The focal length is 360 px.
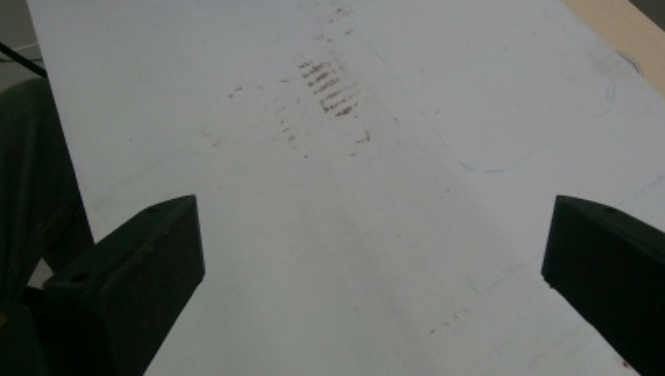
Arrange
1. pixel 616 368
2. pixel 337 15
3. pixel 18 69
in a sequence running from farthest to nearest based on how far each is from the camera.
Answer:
pixel 18 69 > pixel 337 15 > pixel 616 368

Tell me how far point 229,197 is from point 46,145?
11.39 inches

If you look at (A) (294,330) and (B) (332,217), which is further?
(B) (332,217)

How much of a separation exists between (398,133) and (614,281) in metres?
0.255

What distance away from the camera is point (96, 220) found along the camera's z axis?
301mm

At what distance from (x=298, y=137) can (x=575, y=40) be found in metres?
0.294

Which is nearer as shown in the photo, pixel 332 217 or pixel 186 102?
pixel 332 217

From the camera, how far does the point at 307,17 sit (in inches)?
14.63

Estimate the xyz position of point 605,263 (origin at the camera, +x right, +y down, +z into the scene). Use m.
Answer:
(0.059, 0.016, 0.075)

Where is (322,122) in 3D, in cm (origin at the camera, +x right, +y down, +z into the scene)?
(-0.9, -6.0, 32.6)

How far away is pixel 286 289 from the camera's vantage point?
27.5 centimetres

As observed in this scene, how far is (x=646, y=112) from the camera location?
1.044 feet

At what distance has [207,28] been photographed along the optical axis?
37.1cm

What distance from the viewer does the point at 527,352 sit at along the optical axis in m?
0.252

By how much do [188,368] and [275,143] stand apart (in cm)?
18.9

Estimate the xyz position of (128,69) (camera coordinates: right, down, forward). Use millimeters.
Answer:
(-203, -118, 356)

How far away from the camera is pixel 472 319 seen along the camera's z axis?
0.262 meters

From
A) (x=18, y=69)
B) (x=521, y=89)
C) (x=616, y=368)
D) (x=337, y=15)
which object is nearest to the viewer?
(x=616, y=368)

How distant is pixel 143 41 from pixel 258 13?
122 mm

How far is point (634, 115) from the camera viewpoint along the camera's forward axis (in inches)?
12.50

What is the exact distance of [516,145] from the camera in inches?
12.24

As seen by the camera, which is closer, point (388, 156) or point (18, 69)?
point (388, 156)

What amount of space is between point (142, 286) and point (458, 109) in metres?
0.314
